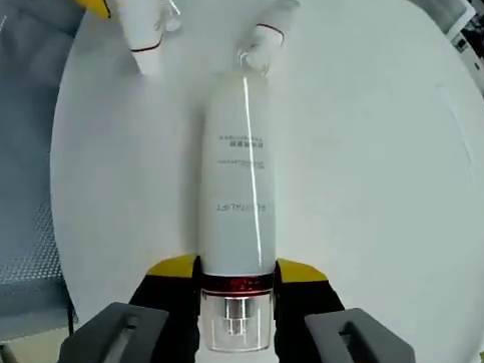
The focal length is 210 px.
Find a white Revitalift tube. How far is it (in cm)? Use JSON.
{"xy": [236, 189], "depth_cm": 10.0}
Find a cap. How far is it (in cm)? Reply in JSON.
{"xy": [236, 322], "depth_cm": 9.1}
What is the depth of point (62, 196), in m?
0.123
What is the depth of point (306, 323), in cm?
5.2
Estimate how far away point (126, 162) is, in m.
0.138
